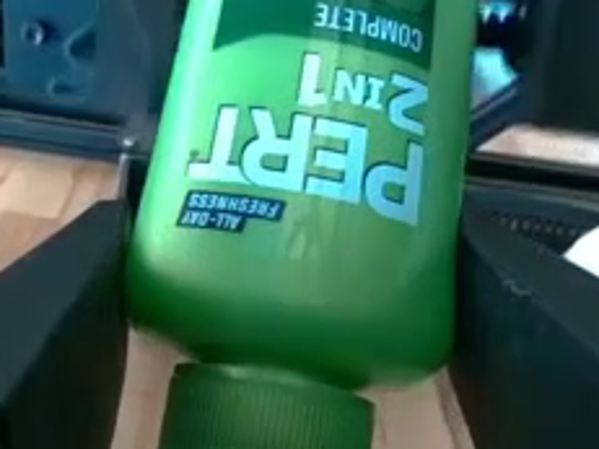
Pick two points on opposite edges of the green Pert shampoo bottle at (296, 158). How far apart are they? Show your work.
True size ~ 3.8 cm
Endpoints: (155, 148), (462, 171)
Size in pixels = sqrt((462 - 155)**2 + (171 - 148)**2) = 308 px
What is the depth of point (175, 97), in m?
0.106
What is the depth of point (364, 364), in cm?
9.1
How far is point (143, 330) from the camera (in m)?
0.097
